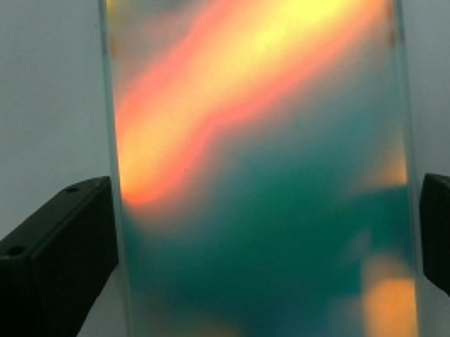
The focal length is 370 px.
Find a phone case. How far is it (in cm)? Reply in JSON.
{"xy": [261, 175], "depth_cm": 8.8}
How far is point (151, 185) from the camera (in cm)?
8.8
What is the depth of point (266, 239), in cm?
8.8
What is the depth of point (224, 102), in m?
0.088
